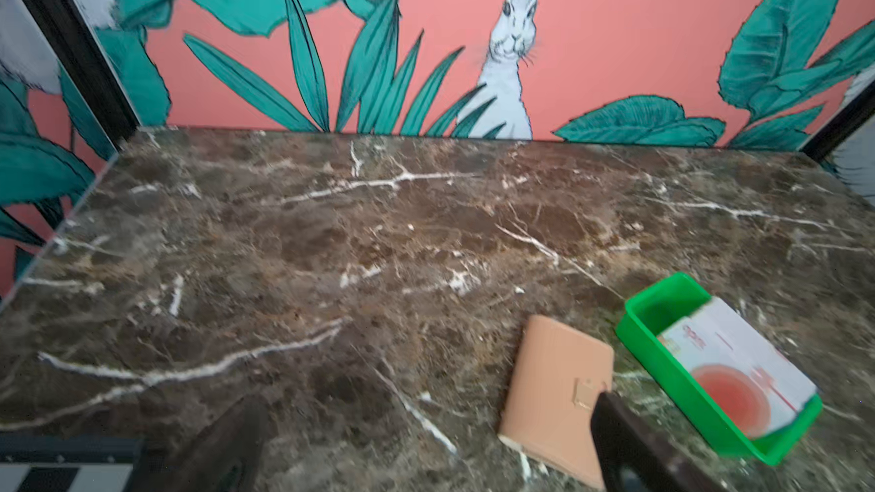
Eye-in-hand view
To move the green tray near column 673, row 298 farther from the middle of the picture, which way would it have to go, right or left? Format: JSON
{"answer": "right"}
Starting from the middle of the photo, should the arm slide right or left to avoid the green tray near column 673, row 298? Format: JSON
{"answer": "left"}
